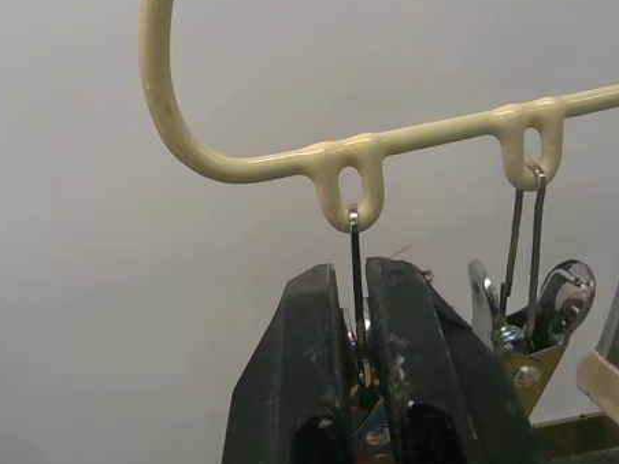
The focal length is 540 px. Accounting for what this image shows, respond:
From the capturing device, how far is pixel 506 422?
0.213ft

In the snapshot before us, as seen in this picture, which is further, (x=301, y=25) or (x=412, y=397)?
(x=301, y=25)

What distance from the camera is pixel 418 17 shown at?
694 mm

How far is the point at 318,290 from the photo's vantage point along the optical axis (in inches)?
3.56

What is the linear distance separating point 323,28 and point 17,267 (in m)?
0.519

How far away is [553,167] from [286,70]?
0.587 metres

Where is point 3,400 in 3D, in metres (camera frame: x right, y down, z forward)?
(-0.462, 0.254, 0.810)

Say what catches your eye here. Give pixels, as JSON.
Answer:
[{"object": "end clip", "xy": [356, 275]}]

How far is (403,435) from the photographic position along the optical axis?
6.5 centimetres

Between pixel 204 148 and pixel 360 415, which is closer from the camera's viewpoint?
pixel 360 415

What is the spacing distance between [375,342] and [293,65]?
0.662m

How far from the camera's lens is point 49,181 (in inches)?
28.02

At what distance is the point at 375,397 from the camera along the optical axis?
8.9 cm

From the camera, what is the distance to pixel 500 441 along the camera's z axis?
62 millimetres

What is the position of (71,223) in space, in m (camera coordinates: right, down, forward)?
(-0.317, -0.010, 0.729)

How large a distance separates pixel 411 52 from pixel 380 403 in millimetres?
681

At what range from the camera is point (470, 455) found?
0.059 meters

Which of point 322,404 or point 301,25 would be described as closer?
point 322,404
